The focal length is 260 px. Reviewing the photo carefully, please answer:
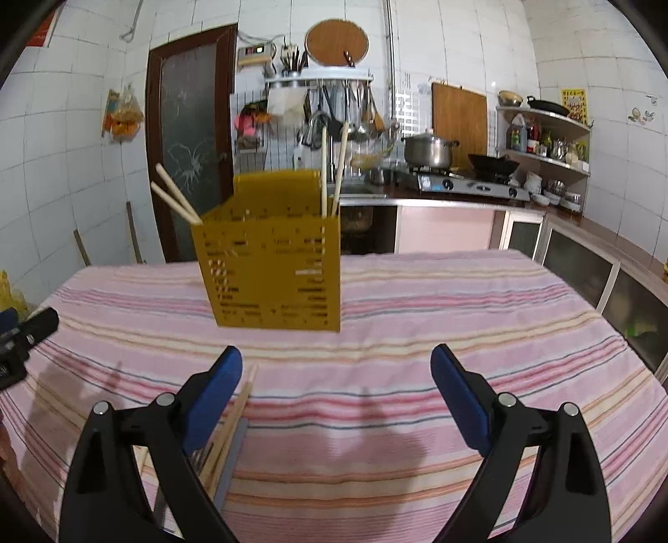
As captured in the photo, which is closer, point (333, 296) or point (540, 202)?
point (333, 296)

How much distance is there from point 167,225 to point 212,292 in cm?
164.0

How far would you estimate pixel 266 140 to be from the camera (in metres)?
1.307

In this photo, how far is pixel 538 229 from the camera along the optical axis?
3.576ft

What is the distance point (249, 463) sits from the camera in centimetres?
14.1

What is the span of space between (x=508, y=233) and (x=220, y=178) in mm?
1660

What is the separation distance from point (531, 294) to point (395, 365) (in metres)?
0.267

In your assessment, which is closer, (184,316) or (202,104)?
(184,316)

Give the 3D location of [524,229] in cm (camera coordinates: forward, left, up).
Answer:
(108.1, -100.1, 23.5)

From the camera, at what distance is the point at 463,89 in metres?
1.212

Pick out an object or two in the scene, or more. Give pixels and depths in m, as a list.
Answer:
- flat grey metal handle [232, 464]: 0.138 m
- pink-striped cloth [459, 318]: 0.285 m
- mustard-yellow perforated plastic utensil holder [272, 276]: 0.255 m

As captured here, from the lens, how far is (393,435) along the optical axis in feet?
0.536

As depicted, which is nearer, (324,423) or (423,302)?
(324,423)

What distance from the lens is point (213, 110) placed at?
47.09 inches

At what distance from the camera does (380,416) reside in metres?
0.179

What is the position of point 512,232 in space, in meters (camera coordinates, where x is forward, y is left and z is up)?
(1.081, -0.906, 0.214)

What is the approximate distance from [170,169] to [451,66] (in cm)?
196.3

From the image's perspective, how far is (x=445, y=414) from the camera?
0.568 feet
